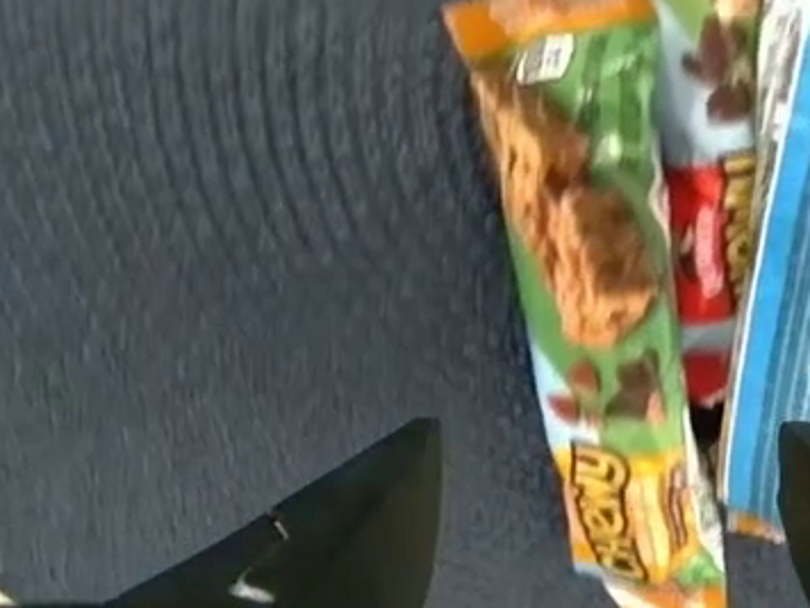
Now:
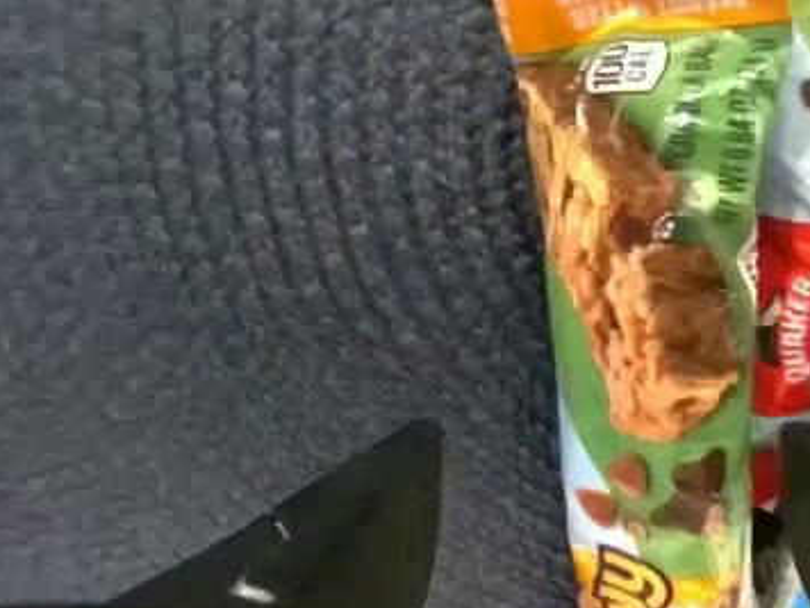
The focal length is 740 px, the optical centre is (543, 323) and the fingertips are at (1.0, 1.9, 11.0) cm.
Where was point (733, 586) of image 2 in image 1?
[679, 462]
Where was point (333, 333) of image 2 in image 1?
[347, 292]
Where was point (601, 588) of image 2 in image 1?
[577, 477]
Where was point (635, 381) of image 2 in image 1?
[579, 301]
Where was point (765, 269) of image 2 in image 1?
[675, 205]
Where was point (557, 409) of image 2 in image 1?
[526, 334]
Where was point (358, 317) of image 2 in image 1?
[366, 276]
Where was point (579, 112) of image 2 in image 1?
[514, 97]
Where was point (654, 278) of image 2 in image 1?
[581, 218]
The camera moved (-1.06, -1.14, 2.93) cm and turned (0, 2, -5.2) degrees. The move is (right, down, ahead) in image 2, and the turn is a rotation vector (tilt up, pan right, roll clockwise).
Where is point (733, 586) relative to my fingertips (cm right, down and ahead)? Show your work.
In image 1: (679, 462)
Lens distortion: small
Without the rotation = (679, 462) rotated by (0, -2, 5.2) degrees = (639, 472)
Disparity in y = 472 - 586 = -114 px
Pixels from centre = 472 - 323 = 149 px
Depth = (focal length * move down - pixels from centre * move ahead) / disparity = (740 * (-1.14) - 149 * 2.93) / (-114) = (-843.6 - 436.57) / (-114) = -1280.17 / (-114) = 11.2 cm
Right of the camera = (x - centre x) * depth / focal length = (733 - 543) * 11.2 / 740 = 2.9 cm
Down from the camera = (y - centre y) * depth / focal length = (586 - 323) * 11.2 / 740 = 4.0 cm
From the fingertips = (right, down, depth) - fingertips = (2.9, 4.0, 11.2) - (1.0, 1.9, 11.0) = (1.9, 2.1, 0.2) cm
Between the fingers? no
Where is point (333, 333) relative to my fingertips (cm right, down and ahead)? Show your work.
In image 1: (347, 292)
Lens distortion: small
Without the rotation = (347, 292) rotated by (0, -2, 5.2) degrees = (323, 273)
Disparity in y = 273 - 333 = -60 px
Pixels from centre = 273 - 323 = -50 px
Depth = (focal length * move down - pixels from centre * move ahead) / disparity = (740 * (-1.14) - (-50) * 2.93) / (-60) = (-843.6 - (-146.5)) / (-60) = -697.1 / (-60) = 11.6 cm
Right of the camera = (x - centre x) * depth / focal length = (333 - 543) * 11.6 / 740 = -3.3 cm
Down from the camera = (y - centre y) * depth / focal length = (333 - 323) * 11.6 / 740 = 0.2 cm
From the fingertips = (right, down, depth) - fingertips = (-3.3, 0.2, 11.6) - (1.0, 1.9, 11.0) = (-4.3, -1.7, 0.6) cm
Between the fingers? maybe
